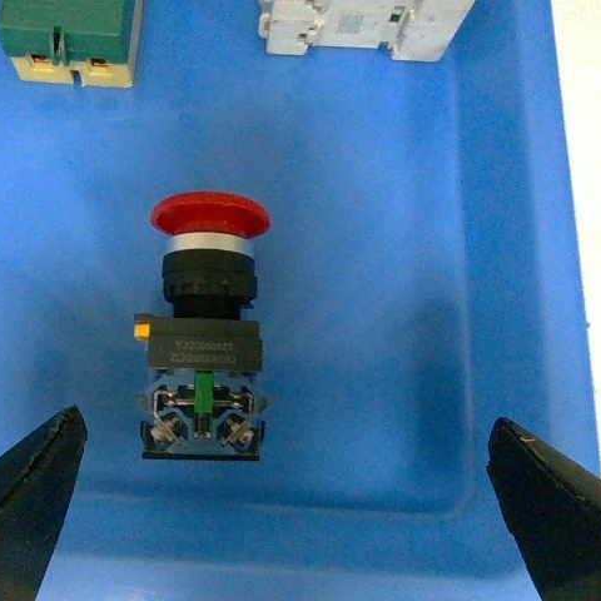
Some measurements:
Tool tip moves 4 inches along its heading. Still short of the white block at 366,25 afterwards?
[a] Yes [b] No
[a] Yes
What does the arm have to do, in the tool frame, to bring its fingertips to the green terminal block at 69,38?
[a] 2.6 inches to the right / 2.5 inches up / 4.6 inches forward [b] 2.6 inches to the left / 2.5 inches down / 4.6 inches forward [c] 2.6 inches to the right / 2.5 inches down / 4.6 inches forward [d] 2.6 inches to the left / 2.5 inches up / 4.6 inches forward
[d] 2.6 inches to the left / 2.5 inches up / 4.6 inches forward
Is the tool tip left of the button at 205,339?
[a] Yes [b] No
[b] No
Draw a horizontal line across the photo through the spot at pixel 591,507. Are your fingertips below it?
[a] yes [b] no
[b] no
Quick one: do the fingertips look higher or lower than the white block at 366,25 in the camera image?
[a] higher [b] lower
[b] lower
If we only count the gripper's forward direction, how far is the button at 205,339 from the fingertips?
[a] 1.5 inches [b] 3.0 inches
[a] 1.5 inches
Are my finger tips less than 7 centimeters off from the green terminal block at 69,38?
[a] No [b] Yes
[a] No
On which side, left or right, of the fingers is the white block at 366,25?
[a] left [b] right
[b] right
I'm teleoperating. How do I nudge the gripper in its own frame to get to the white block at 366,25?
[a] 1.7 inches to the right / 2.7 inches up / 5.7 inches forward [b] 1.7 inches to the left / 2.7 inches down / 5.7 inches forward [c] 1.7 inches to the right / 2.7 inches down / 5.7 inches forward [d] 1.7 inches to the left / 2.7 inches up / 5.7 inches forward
[a] 1.7 inches to the right / 2.7 inches up / 5.7 inches forward
